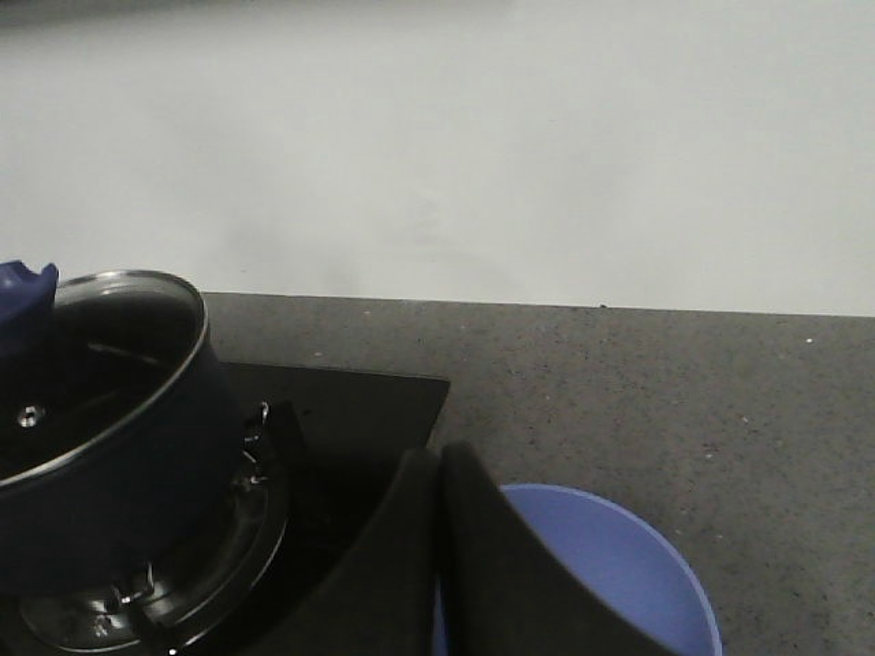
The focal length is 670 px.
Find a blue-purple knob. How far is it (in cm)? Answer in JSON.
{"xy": [25, 290], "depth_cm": 32.0}
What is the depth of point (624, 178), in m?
0.49
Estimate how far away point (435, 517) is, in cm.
8.9
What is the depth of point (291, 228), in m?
0.58
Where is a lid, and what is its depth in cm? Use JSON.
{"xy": [52, 416], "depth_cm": 29.9}
